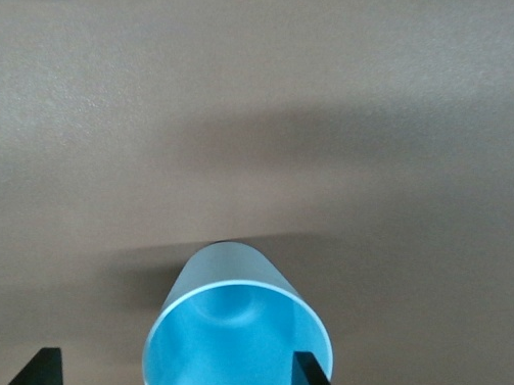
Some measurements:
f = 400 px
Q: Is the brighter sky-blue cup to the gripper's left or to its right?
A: right
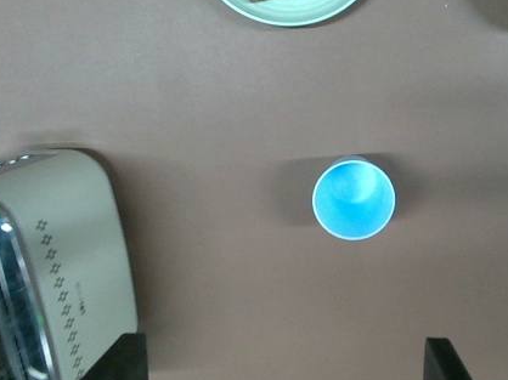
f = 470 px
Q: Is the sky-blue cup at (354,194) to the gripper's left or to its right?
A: right
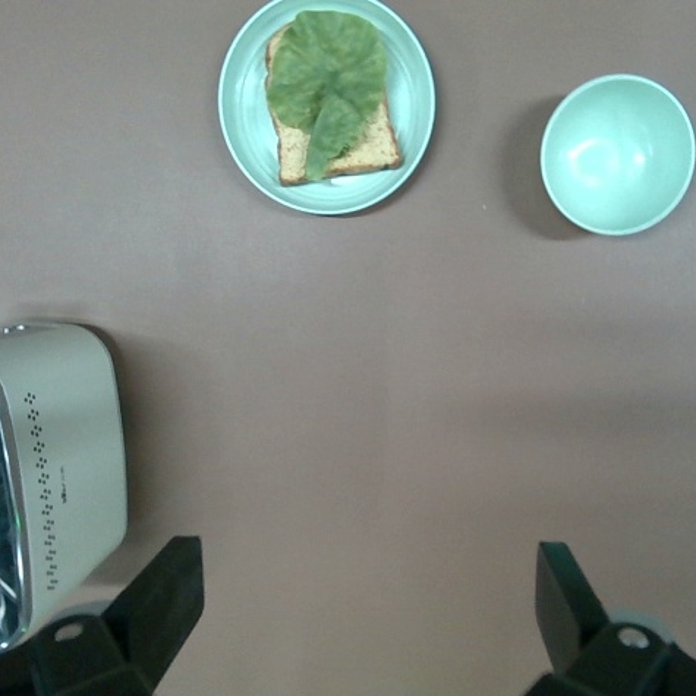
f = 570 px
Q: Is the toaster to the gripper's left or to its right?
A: left
